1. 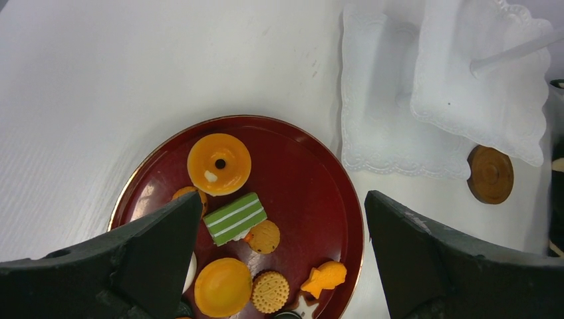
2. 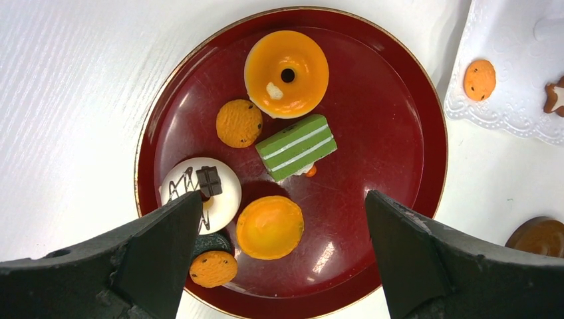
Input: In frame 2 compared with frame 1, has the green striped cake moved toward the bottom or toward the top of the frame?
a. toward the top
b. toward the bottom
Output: a
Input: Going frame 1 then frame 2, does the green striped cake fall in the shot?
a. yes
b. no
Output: b
